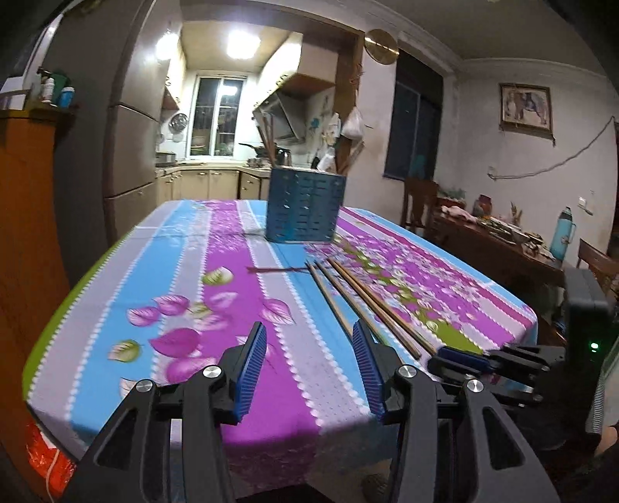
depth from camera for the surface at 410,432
around 48 millimetres
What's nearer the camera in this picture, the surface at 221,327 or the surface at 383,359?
the surface at 383,359
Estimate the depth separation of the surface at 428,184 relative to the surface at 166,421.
around 1908 millimetres
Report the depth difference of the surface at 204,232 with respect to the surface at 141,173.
around -415 millimetres
